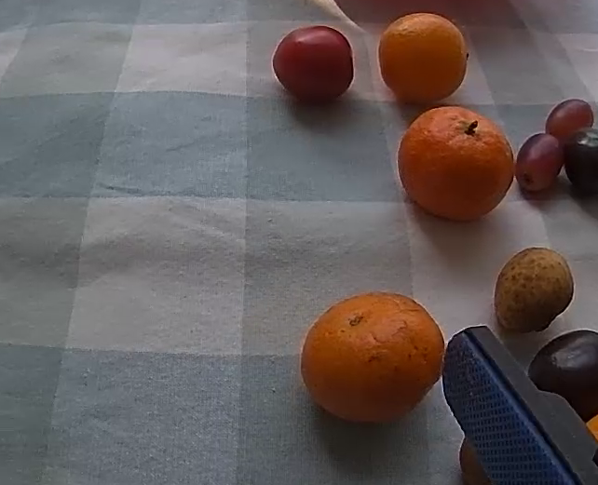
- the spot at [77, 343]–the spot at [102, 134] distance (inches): 3.3
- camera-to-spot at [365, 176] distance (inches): 8.2
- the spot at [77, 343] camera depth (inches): 6.4
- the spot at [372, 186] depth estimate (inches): 8.0
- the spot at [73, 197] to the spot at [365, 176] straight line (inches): 4.1
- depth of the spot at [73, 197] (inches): 7.5
